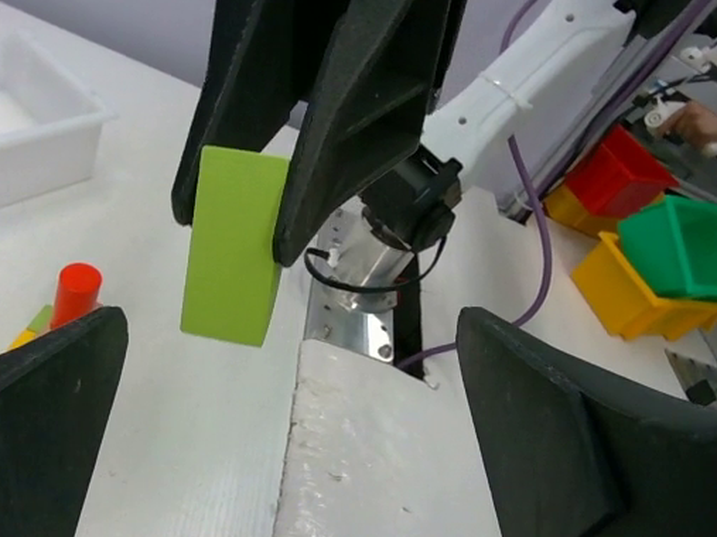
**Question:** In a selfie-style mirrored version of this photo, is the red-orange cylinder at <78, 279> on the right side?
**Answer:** Yes

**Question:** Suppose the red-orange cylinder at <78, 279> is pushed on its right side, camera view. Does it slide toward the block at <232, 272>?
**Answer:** No

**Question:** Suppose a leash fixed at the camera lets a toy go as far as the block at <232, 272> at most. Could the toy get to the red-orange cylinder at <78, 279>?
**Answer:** No

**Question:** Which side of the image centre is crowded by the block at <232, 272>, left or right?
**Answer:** Left

